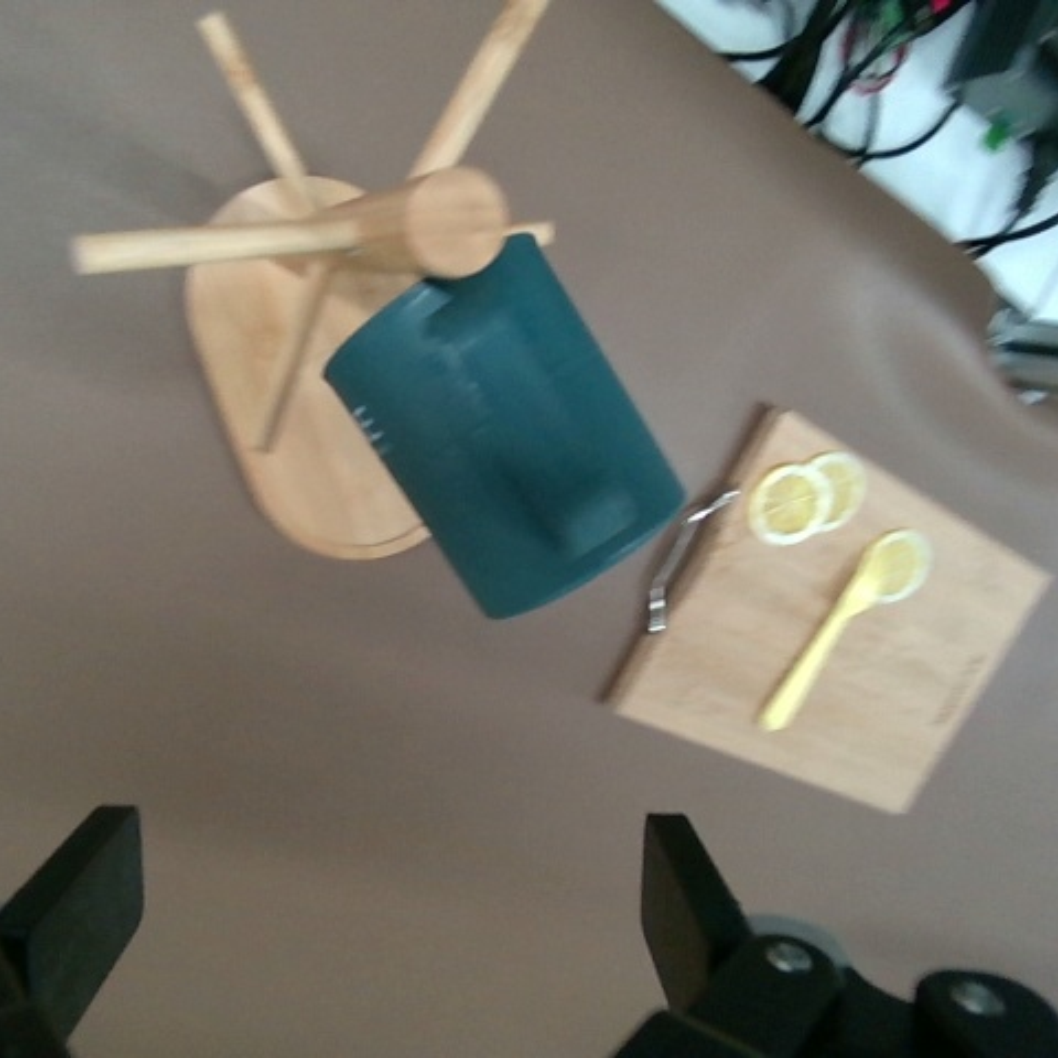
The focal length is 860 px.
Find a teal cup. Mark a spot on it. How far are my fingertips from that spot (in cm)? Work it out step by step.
Where the fingertips would meet: pixel (394, 861), depth ≈ 16.4 cm
Teal cup: pixel (477, 384), depth ≈ 22.4 cm
Forward = object depth − fingertip depth = 22.4 − 16.4 = 6.0 cm
Right of the fingertips ≈ 1.8 cm
Down from the fingertips ≈ -10.2 cm
Straight-line distance = √(forward² + right² + down²) = √(6.0² + 1.8² + (-10.2)²) = 12.0 cm
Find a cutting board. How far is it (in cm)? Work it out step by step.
Position in the image: (909, 671)
Opposite edges: (748, 762), (912, 487)
Size in the image = √((912 − 748)² + (762 − 487)²) = 320 px
True size ≈ 24.0 cm
Depth = focal length × true size ÷ size in the image = 860 × 24.0 ÷ 320 = 64.5 cm
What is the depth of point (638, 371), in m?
0.549
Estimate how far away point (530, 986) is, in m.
0.679
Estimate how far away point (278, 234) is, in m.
0.234
